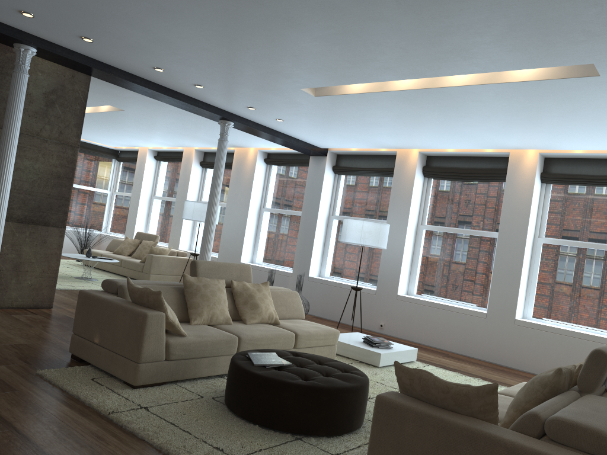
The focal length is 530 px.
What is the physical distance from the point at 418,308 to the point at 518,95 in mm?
3993

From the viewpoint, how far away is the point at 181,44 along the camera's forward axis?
5108 millimetres

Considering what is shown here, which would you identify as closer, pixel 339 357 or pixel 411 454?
pixel 411 454

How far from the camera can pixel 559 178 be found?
23.9 feet

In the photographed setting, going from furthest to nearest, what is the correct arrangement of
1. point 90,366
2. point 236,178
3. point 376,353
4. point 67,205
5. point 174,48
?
point 236,178 > point 67,205 > point 376,353 > point 174,48 > point 90,366

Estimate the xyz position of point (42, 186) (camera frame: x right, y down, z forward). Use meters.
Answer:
(-3.06, -0.48, 6.18)

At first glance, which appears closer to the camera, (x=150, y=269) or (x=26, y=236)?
(x=26, y=236)

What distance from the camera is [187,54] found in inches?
213

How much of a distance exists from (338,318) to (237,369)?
5.51 m

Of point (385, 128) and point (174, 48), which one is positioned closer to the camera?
point (174, 48)

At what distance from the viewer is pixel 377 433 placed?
2566 mm

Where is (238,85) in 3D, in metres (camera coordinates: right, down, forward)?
(-0.77, -1.69, 6.22)

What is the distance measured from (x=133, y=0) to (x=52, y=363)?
3003 mm

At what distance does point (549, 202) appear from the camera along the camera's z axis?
24.6 feet

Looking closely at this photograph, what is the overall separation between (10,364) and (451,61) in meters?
4.33

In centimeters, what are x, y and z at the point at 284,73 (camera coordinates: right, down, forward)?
(-20, -162, 553)

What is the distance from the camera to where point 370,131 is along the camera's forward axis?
759 cm

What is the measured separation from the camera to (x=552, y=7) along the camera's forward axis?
335 cm

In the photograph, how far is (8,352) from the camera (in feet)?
14.3

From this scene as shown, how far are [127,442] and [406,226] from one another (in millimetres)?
6191

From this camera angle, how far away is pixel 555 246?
7339 mm

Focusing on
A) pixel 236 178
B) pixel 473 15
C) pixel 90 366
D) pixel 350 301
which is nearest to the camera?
pixel 473 15

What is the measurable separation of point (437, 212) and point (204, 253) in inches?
148
